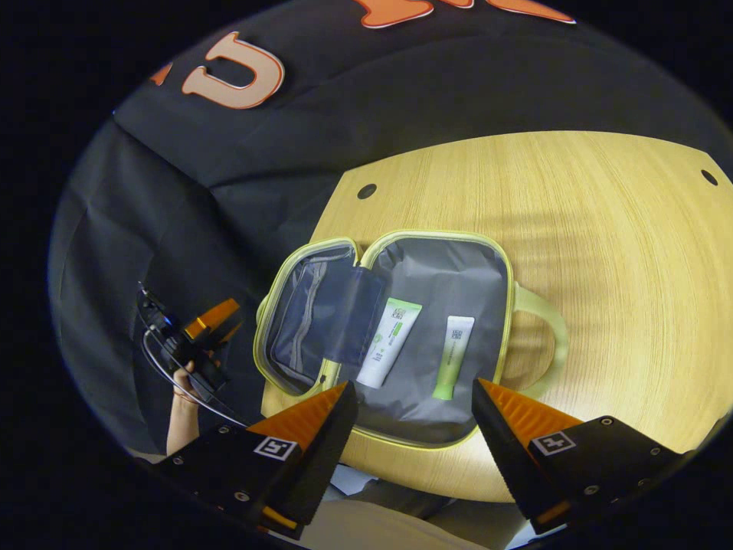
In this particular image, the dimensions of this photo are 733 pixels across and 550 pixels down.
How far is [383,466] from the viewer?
26.7cm

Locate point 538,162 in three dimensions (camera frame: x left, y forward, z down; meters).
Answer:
(-0.321, 0.346, -0.259)

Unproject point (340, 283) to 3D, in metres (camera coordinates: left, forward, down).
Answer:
(0.044, 0.417, 0.015)

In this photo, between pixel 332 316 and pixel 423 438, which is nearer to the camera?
pixel 423 438

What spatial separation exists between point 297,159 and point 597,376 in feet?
2.648

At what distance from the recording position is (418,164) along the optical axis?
0.530 m

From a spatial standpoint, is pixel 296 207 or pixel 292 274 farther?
pixel 296 207

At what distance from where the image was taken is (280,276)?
0.466 meters

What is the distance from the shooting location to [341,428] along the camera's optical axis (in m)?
0.110

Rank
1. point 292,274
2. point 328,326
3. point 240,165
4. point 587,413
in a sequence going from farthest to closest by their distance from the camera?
1. point 240,165
2. point 292,274
3. point 328,326
4. point 587,413

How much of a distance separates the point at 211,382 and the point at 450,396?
314mm

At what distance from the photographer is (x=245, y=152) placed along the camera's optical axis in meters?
0.529

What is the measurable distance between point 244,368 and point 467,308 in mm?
849

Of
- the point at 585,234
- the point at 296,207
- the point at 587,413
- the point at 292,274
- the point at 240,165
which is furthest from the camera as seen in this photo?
the point at 296,207

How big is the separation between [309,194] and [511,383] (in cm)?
73.8

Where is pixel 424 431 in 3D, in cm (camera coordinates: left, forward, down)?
(-6.0, 22.6, 20.6)

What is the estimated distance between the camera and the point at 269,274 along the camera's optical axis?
94.8 centimetres

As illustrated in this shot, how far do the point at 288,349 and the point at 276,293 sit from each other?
122 millimetres

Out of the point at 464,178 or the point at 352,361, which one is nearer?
the point at 352,361

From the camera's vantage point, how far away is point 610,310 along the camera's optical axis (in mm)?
192

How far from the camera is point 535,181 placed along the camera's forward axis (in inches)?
13.22

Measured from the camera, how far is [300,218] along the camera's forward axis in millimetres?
785

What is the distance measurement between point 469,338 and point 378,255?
0.192 m
